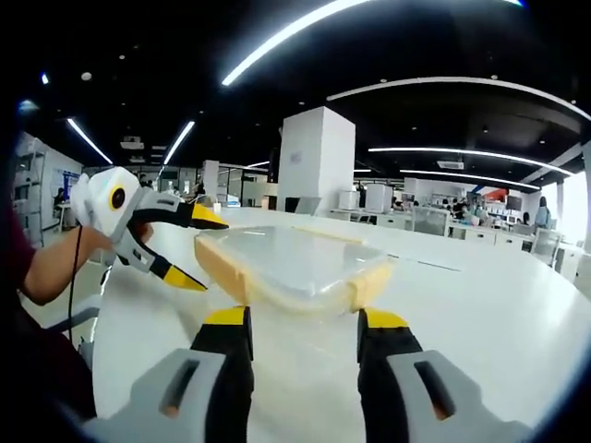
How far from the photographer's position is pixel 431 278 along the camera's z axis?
0.302 metres

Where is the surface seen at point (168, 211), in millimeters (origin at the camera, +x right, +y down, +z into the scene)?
(-161, -16, 187)

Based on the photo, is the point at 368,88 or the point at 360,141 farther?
the point at 360,141

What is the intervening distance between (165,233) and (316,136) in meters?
3.021

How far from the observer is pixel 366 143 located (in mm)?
4553

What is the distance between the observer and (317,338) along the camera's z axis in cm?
15.9

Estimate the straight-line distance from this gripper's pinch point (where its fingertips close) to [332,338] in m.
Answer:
0.061

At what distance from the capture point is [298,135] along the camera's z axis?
328.7cm

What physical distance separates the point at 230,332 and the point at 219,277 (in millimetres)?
67

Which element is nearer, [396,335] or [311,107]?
[396,335]

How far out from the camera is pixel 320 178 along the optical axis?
3.070 metres

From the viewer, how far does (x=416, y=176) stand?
5.310 metres

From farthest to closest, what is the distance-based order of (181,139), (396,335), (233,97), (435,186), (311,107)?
(435,186) → (181,139) → (311,107) → (233,97) → (396,335)

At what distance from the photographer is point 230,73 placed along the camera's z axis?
6.183ft

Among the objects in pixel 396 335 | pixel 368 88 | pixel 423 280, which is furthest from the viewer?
pixel 368 88

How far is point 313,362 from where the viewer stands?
0.416 feet

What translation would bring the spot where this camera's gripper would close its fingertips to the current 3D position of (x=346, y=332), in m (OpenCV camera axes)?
(0.028, 0.050, 0.040)

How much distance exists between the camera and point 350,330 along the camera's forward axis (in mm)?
171

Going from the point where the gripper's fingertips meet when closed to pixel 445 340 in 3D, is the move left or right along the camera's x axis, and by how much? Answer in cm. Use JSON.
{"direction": "right", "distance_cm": 12.9}

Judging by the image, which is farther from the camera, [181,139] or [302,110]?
[181,139]

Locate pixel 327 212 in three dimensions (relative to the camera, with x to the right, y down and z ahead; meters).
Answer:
(0.348, -0.203, 3.209)

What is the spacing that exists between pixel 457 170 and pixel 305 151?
16.522 feet

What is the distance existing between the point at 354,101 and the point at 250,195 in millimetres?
3886

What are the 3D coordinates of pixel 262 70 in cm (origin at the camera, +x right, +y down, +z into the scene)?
(-62.8, -223.2, 211.4)

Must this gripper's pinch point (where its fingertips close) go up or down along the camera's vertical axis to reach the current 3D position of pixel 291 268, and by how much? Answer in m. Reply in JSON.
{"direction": "up", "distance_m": 0.028}

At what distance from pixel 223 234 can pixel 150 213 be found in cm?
10.3

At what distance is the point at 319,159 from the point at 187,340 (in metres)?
3.142
